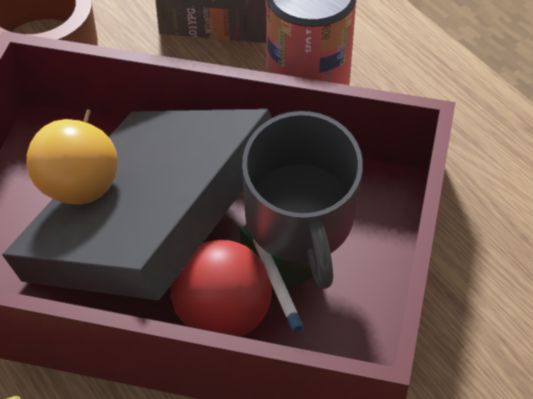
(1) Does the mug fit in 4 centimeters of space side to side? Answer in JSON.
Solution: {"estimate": false}
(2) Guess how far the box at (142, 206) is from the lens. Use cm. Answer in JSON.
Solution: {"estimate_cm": 77.3}
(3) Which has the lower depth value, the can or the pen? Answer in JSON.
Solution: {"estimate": "pen"}
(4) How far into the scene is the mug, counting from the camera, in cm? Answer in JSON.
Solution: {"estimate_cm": 79.8}
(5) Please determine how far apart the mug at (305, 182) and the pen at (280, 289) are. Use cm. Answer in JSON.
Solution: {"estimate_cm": 9.3}
